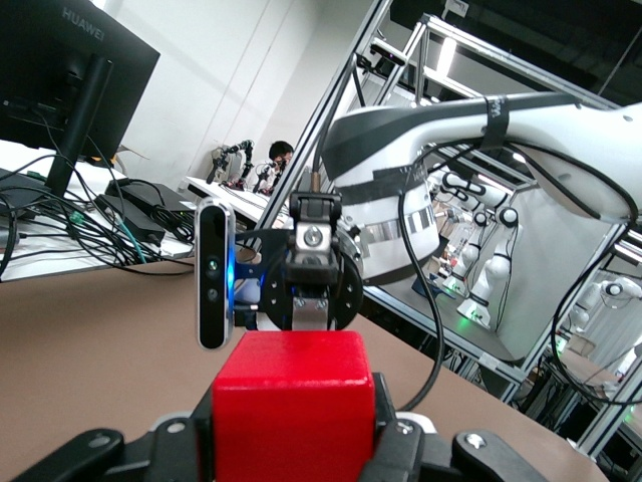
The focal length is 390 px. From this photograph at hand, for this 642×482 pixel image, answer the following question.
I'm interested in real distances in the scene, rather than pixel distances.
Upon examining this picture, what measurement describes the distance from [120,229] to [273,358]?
837mm

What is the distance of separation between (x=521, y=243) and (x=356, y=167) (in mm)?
2543

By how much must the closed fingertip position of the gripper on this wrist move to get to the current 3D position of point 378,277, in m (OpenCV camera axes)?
(0.067, -0.029, 0.244)

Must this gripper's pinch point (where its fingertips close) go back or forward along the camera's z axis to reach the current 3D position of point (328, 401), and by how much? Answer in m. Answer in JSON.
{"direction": "back", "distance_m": 0.048}

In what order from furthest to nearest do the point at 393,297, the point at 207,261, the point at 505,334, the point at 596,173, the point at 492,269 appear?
the point at 492,269 > the point at 505,334 > the point at 393,297 > the point at 596,173 > the point at 207,261

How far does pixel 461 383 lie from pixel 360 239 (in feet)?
3.010

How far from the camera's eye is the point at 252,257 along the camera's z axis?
30.9 centimetres

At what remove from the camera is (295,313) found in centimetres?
23.0

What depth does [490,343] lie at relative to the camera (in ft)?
6.386

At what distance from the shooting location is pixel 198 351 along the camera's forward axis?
613 millimetres

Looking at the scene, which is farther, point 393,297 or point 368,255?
point 393,297

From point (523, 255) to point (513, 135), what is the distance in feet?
7.745

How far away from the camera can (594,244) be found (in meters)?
1.877

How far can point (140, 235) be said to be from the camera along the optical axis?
915 millimetres

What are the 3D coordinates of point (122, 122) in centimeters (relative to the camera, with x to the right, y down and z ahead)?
(-52.7, -32.3, 101.1)

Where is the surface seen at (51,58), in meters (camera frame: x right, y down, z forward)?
(-0.527, -0.361, 0.746)

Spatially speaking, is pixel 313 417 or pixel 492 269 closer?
pixel 313 417

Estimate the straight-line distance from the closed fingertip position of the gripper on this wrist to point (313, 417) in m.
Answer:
0.050

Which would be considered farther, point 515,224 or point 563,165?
point 515,224

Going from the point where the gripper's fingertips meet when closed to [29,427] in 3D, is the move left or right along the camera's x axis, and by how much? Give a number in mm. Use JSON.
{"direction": "left", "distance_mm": 266}

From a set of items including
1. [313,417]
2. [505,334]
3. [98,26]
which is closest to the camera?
[313,417]

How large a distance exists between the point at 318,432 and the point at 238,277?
0.597 feet

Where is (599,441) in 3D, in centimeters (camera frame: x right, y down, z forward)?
(80.4, 57.1, 112.7)

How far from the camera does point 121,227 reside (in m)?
0.816

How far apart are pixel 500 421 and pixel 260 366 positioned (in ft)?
3.579

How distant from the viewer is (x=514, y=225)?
2.333m

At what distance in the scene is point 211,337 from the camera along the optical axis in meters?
0.265
